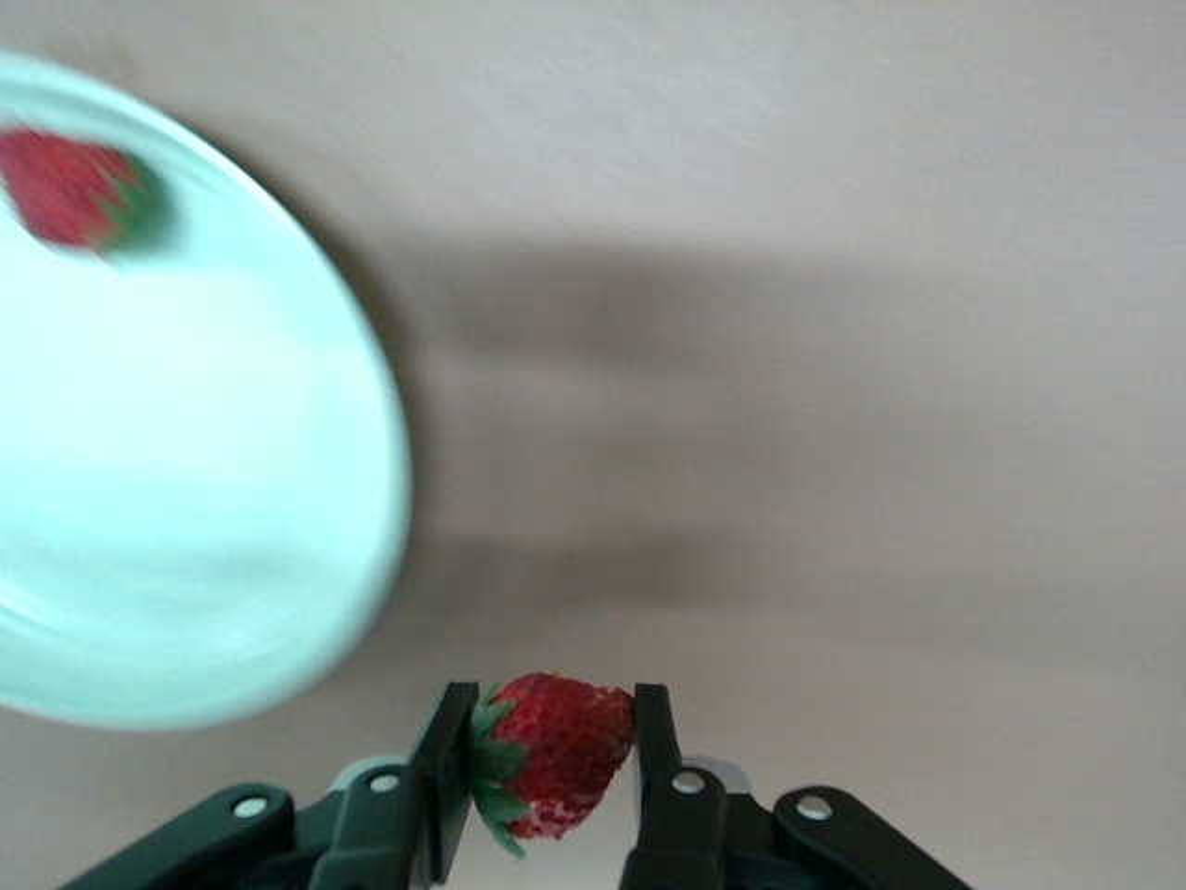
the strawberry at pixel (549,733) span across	3 centimeters
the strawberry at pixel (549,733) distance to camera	13 centimeters
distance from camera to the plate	23 centimeters
